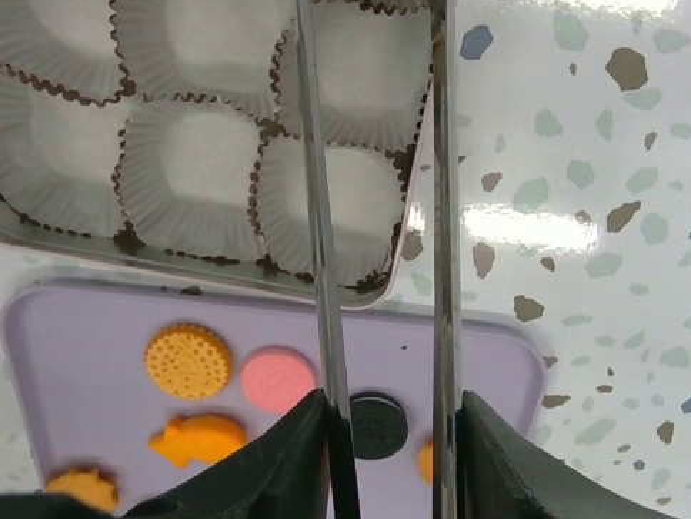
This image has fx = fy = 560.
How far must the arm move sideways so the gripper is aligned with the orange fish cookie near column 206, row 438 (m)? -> 0.115 meters left.
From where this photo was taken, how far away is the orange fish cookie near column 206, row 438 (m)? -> 0.337 meters.
